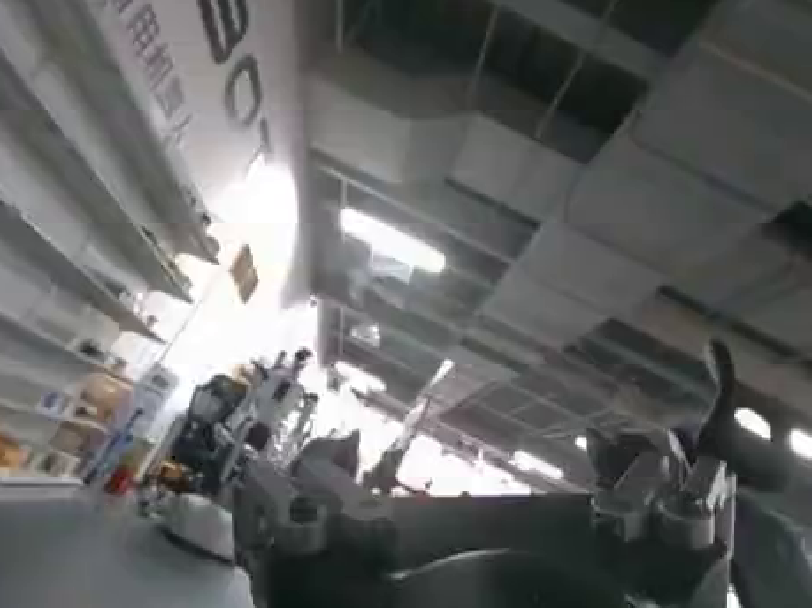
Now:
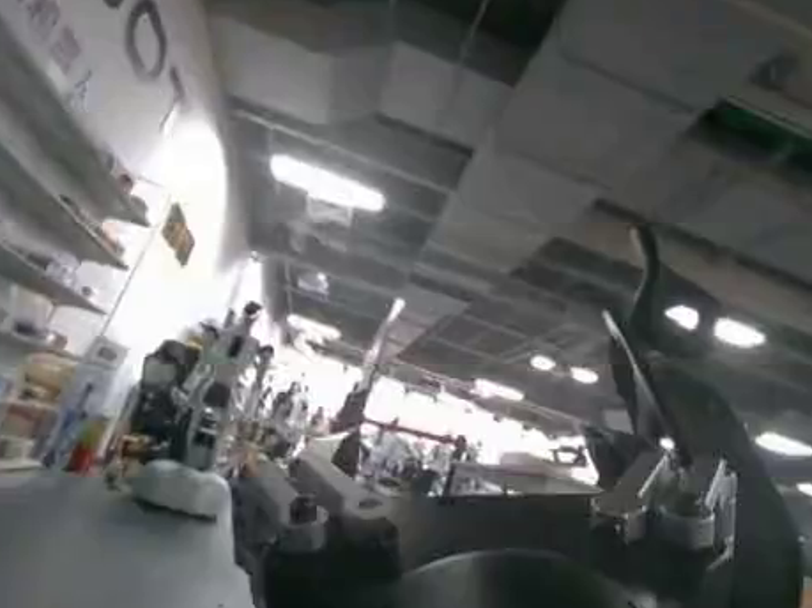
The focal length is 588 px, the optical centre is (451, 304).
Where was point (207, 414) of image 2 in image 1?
[246, 451]
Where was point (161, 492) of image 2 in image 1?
[188, 527]
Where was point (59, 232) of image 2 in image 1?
[136, 262]
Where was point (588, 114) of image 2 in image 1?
[659, 201]
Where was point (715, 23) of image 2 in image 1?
[800, 126]
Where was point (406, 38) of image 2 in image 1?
[485, 111]
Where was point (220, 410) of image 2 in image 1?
[259, 450]
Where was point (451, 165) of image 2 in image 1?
[516, 236]
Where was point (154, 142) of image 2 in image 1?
[237, 186]
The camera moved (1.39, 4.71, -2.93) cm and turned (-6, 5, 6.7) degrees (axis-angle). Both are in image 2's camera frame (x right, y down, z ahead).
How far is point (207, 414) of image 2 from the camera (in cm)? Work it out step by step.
Match in image 1: (246, 451)
Lens distortion: small
Without the rotation = (246, 451) rotated by (6, -5, -6.7) degrees = (208, 417)
Parallax in y = 417 - 414 = 3 px, too small to triangulate
Estimated depth ≈ 490.1 cm
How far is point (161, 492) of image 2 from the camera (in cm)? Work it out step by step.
Match in image 1: (188, 527)
Lens distortion: small
Without the rotation = (188, 527) rotated by (6, -5, -6.7) degrees = (160, 499)
Parallax in y = 499 - 492 = 7 px, too small to triangulate
Estimated depth ≈ 435.0 cm
